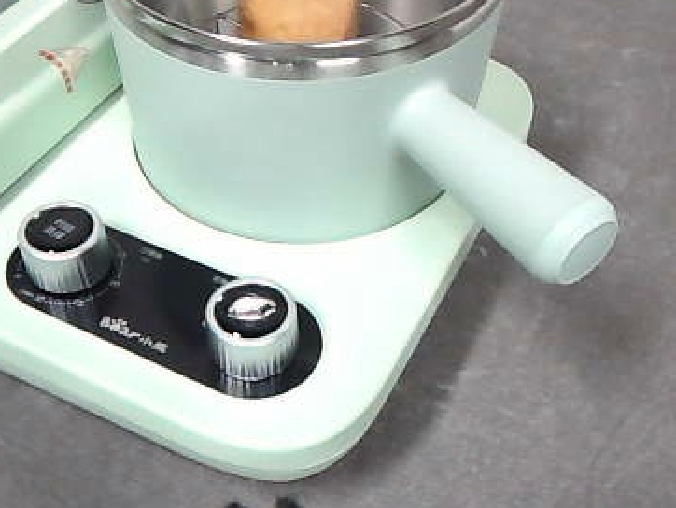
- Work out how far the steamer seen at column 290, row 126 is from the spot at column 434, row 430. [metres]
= 0.14
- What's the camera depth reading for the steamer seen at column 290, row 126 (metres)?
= 0.31
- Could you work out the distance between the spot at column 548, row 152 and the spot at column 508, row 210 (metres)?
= 0.21
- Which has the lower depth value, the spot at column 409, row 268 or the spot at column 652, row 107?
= spot at column 409, row 268
